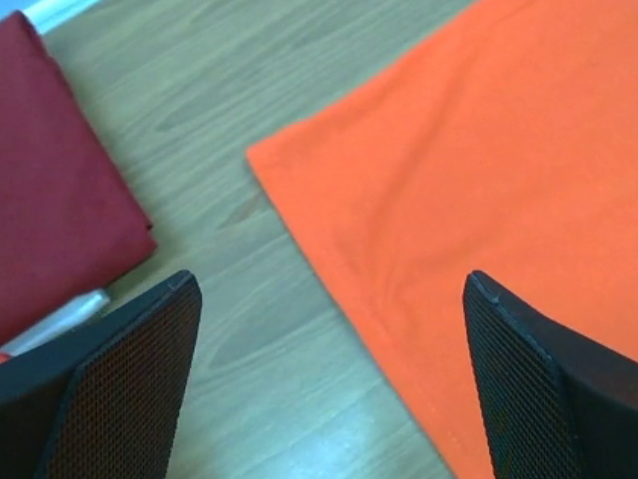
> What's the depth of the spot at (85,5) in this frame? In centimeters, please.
Approx. 48.3 cm.
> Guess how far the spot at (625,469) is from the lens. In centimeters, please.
Approx. 6.1 cm.
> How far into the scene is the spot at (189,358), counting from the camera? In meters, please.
Approx. 0.144 m.
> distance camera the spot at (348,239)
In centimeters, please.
Approx. 37.5 cm.
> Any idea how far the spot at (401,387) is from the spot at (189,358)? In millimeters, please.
Approx. 219 mm.
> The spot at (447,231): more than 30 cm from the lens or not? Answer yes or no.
Yes.
